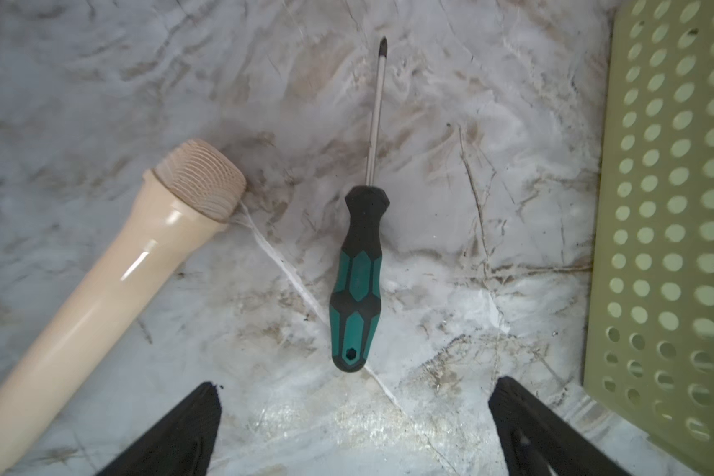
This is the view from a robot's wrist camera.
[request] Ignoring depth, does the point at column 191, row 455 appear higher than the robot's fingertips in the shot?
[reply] No.
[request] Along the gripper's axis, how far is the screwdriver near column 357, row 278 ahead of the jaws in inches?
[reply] 3.0 in.
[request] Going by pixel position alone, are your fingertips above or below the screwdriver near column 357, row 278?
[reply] Below.
